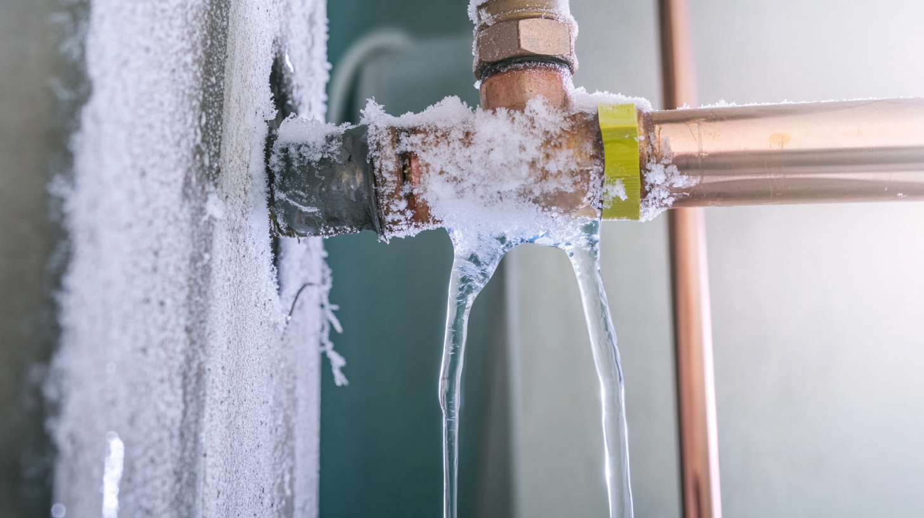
**Question:** Length of the yellow tape band (longest side)? Answer in a sentence.
**Answer:** The span of the yellow tape band along its longest direction is 25 mm.

**Question:** Depth estimate for the brass hex nut, please. Answer in a sentence.
**Answer:** Seen from the camera, the brass hex nut lies at a depth of 150 mm.

